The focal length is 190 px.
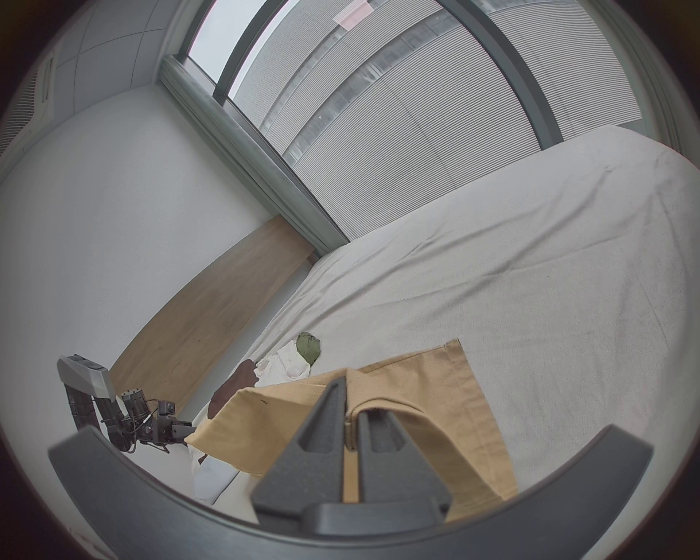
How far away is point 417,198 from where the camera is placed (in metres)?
0.990

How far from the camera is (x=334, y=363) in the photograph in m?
0.420

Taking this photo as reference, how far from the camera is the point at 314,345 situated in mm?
497

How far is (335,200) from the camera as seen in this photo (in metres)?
1.228

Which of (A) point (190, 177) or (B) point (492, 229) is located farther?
(A) point (190, 177)

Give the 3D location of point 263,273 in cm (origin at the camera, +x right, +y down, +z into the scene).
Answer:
(-53.5, -4.9, 112.3)

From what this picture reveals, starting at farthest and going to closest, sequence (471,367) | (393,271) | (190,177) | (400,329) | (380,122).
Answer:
(190,177) → (380,122) → (393,271) → (400,329) → (471,367)

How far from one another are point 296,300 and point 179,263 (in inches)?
28.54

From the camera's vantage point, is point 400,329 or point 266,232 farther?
point 266,232

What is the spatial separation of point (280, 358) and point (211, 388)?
0.631 m

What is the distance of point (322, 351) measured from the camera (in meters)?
0.490

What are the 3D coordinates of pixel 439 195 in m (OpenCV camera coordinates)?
(0.500, -0.469, 0.928)

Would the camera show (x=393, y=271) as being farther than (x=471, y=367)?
Yes

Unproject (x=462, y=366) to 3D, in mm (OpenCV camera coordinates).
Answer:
(159, 120, 227)

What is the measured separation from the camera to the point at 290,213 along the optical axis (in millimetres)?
1264

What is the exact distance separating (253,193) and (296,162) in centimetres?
41.3

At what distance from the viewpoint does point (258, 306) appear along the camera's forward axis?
103.8 cm

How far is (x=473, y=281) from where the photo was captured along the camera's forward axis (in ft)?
1.059

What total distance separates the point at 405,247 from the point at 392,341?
39.0 centimetres

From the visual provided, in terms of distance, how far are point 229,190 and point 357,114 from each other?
100.8cm

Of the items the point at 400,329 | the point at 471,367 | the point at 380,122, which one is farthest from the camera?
the point at 380,122

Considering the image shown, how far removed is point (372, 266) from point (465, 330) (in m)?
0.464

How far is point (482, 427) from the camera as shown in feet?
0.487
